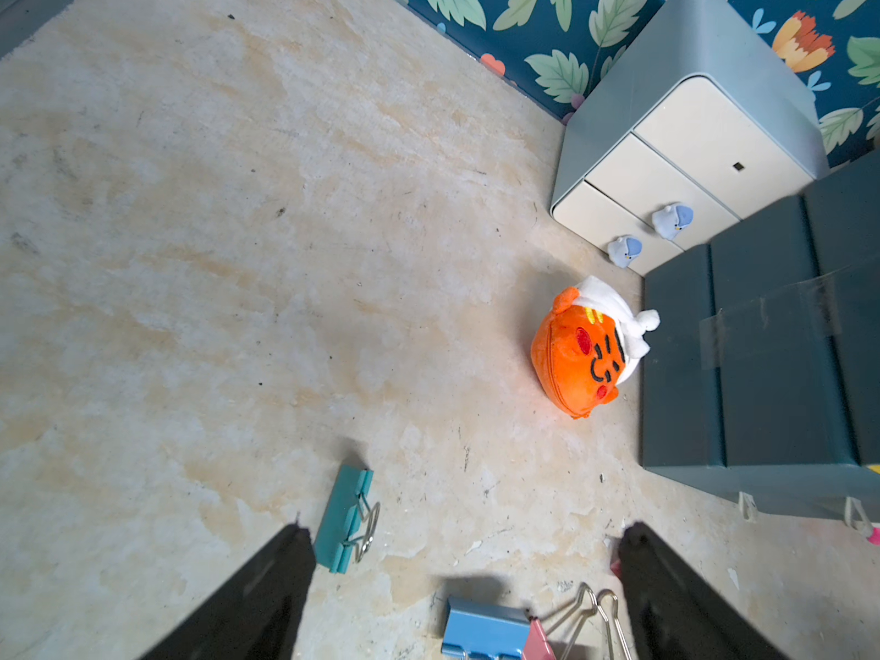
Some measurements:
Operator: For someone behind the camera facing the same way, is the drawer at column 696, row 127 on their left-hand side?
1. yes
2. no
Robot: 2. no
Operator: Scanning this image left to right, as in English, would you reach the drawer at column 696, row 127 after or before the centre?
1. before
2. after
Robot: 2. after
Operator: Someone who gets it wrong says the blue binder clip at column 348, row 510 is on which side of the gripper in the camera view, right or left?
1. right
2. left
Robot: 1. right
